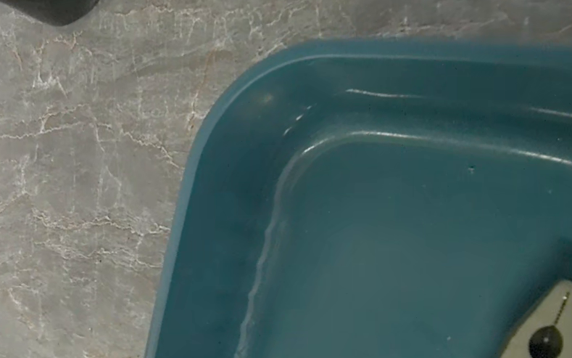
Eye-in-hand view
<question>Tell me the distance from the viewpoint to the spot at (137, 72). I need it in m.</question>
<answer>0.293 meters</answer>
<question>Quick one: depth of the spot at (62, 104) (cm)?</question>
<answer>31.4 centimeters</answer>
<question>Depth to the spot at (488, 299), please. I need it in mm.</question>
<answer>214 millimeters</answer>
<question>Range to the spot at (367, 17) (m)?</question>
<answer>0.246 meters</answer>
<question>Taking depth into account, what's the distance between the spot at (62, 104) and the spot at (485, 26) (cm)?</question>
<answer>23.7 centimeters</answer>
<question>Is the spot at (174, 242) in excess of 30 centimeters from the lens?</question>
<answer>Nope</answer>
